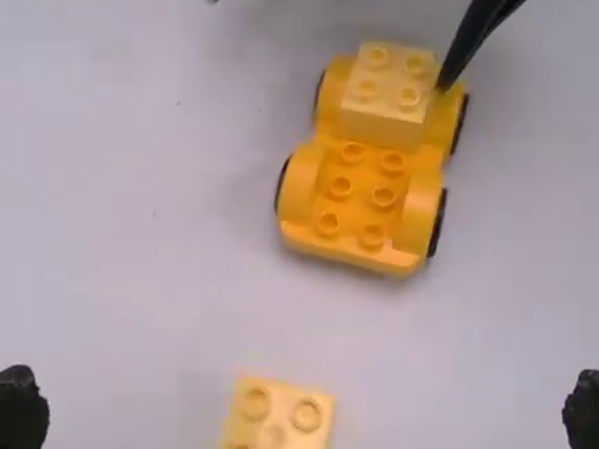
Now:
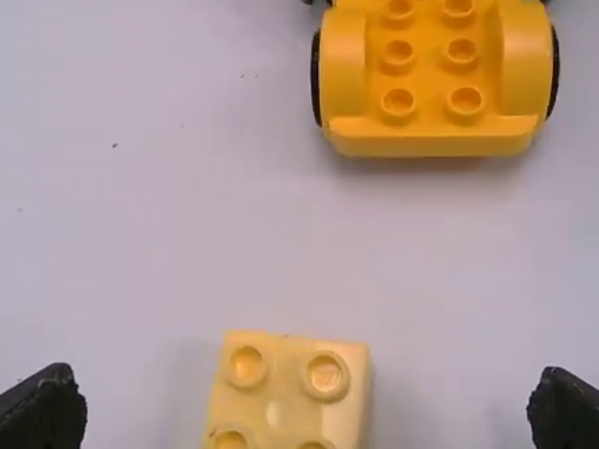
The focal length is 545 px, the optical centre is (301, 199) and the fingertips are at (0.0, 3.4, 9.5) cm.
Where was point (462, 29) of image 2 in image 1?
[391, 179]
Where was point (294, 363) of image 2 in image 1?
[287, 403]
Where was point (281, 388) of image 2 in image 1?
[277, 419]
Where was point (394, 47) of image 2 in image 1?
[338, 181]
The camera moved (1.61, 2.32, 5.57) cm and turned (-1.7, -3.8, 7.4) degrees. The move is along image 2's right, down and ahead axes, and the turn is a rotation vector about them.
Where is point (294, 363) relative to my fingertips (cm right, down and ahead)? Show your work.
Same point in image 1: (287, 403)
Lens distortion: small
Without the rotation = (287, 403) rotated by (1.7, 3.8, -7.4) degrees = (348, 383)
Parallax in x = 348 - 294 = 54 px
Pixels from centre = 348 - 301 = 47 px
Depth = (focal length * move right - pixels from centre * move ahead) / parallax = (545 * 1.61 - 47 * 5.57) / 54 = (877.45 - 261.79) / 54 = 615.66 / 54 = 11.4 cm
Right of the camera = (x - centre x) * depth / focal length = (294 - 301) * 11.4 / 545 = -0.1 cm
Down from the camera = (y - centre y) * depth / focal length = (363 - 199) * 11.4 / 545 = 3.4 cm
From the fingertips = (right, down, depth) - fingertips = (-0.1, 3.4, 11.4) - (0.0, 3.4, 9.5) = (-0.1, 0.0, 1.9) cm
Between the fingers? no
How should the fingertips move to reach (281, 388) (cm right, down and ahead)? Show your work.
Same point in image 1: (277, 419)
Lens distortion: small
Without the rotation = (277, 419) rotated by (1.7, 3.8, -7.4) degrees = (340, 400)
Parallax in x = 340 - 281 = 59 px
Pixels from centre = 340 - 301 = 39 px
Depth = (focal length * move right - pixels from centre * move ahead) / parallax = (545 * 1.61 - 39 * 5.57) / 59 = (877.45 - 217.23) / 59 = 660.22 / 59 = 11.2 cm
Right of the camera = (x - centre x) * depth / focal length = (281 - 301) * 11.2 / 545 = -0.4 cm
Down from the camera = (y - centre y) * depth / focal length = (388 - 199) * 11.2 / 545 = 3.9 cm
From the fingertips = (right, down, depth) - fingertips = (-0.4, 3.9, 11.2) - (0.0, 3.4, 9.5) = (-0.4, 0.5, 1.7) cm
Between the fingers? maybe
